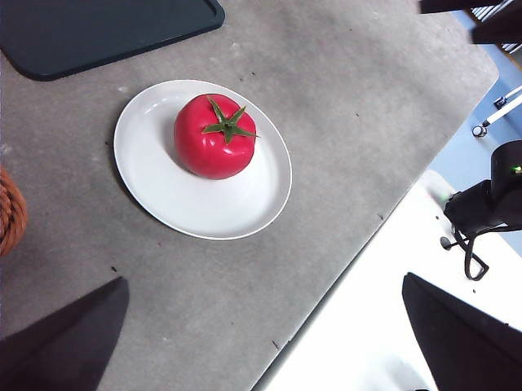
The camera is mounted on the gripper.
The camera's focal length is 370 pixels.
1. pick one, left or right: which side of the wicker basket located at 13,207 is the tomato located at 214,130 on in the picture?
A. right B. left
A. right
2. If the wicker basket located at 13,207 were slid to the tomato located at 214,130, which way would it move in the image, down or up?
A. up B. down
A. up
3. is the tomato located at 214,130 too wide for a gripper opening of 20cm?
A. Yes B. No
B. No
